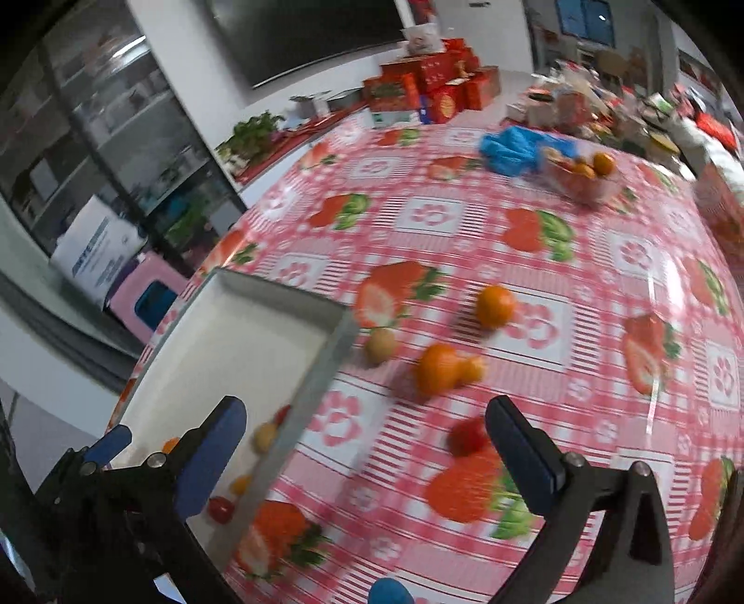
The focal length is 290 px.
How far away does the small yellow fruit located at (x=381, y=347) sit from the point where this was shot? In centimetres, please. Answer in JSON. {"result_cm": 21.4}
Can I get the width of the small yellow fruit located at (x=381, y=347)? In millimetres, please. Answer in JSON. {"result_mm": 24}
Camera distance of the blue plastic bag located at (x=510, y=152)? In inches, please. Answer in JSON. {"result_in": 12.3}
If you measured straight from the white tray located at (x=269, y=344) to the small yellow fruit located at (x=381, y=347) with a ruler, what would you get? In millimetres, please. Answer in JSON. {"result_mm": 118}
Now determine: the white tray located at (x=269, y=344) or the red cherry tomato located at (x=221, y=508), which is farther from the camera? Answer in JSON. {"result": "white tray"}
